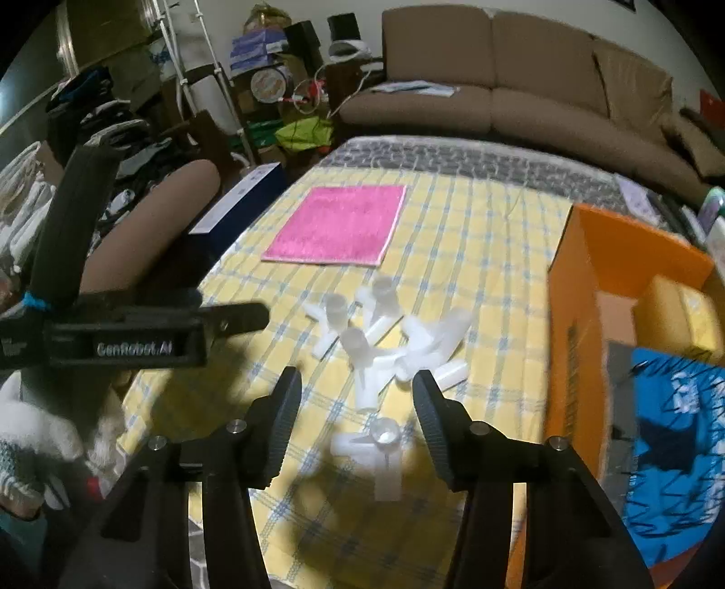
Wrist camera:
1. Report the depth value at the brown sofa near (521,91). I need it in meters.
From where the picture was taken, the brown sofa near (521,91) is about 0.909 meters away.
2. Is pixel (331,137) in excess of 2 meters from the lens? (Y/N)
N
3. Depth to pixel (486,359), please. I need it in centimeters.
The distance from the camera to pixel (486,359) is 20.6 centimeters.
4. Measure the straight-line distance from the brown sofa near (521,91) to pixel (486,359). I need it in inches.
The direct distance between the brown sofa near (521,91) and pixel (486,359) works out to 58.7 inches.
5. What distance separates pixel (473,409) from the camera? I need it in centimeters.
The camera is separated from pixel (473,409) by 18.3 centimeters.
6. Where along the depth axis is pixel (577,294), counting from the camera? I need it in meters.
Pixel (577,294) sits 0.156 meters from the camera.
